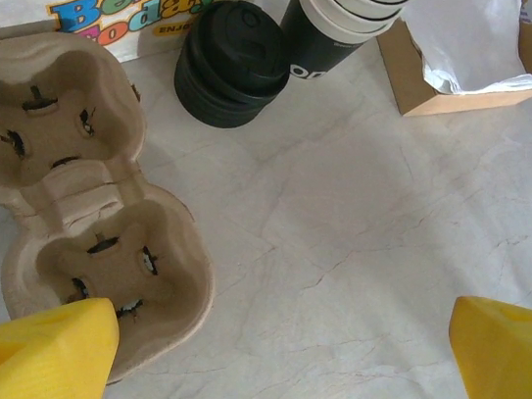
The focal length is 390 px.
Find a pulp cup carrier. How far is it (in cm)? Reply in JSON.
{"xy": [90, 202], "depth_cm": 23.2}
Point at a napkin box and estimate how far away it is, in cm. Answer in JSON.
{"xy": [410, 83], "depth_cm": 42.5}
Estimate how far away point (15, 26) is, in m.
0.239
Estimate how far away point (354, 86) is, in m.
0.431
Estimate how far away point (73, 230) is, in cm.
23.2
